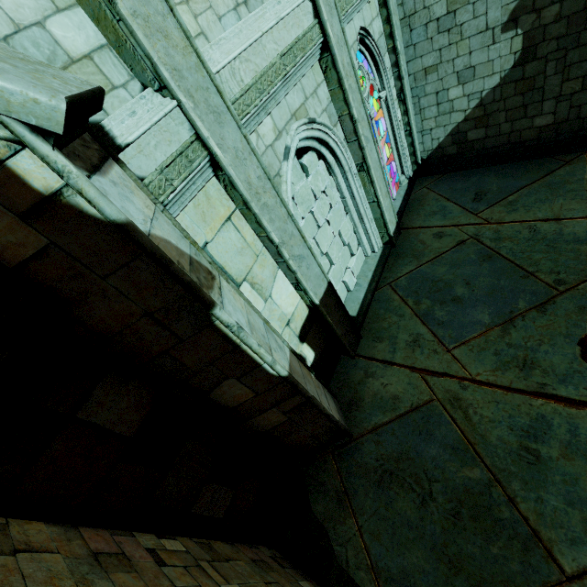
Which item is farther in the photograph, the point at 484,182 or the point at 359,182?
the point at 484,182

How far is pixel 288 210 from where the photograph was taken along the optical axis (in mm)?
4258

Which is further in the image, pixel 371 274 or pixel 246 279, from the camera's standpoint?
pixel 371 274

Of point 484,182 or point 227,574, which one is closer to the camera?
point 227,574

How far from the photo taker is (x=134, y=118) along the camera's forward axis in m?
2.79

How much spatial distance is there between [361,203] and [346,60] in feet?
9.01

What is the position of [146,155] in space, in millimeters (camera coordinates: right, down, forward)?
(-1399, -1312, 2789)

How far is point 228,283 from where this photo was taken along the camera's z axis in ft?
11.7

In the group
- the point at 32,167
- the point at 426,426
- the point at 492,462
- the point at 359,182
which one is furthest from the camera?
the point at 359,182

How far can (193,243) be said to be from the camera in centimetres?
313

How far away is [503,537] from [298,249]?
4733 millimetres

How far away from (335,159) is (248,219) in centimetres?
319

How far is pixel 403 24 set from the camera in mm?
7066

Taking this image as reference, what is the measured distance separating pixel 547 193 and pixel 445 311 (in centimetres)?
390

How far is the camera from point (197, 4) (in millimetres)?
3422

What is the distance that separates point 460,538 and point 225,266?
4848 mm

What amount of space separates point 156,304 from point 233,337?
858 mm

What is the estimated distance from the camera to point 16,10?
228 cm

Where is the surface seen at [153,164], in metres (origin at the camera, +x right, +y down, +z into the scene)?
(-1.36, -1.25, 2.85)

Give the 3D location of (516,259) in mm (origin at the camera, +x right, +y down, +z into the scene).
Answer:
(4667, -719, 6133)

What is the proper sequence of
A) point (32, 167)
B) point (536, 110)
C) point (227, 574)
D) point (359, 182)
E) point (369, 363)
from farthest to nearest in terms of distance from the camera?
point (536, 110)
point (359, 182)
point (369, 363)
point (227, 574)
point (32, 167)

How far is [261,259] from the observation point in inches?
172

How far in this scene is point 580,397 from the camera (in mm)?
4316
